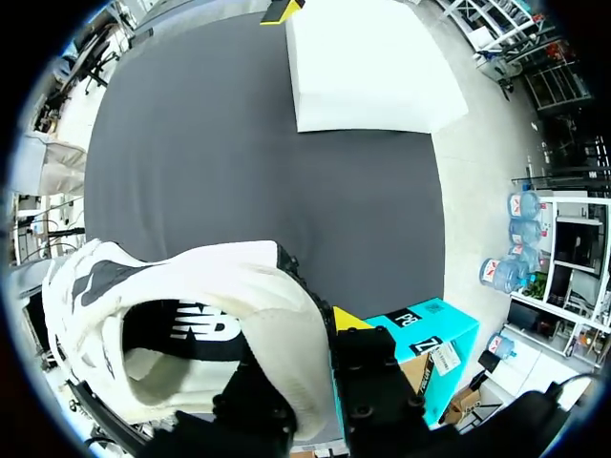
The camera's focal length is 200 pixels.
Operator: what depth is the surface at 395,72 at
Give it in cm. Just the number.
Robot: 21.6
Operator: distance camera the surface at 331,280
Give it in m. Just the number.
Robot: 0.379
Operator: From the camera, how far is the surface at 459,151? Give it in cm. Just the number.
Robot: 39.5
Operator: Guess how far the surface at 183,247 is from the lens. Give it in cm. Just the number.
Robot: 33.1
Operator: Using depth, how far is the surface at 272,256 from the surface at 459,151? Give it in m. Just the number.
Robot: 0.530
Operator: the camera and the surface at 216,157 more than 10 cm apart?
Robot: Yes.
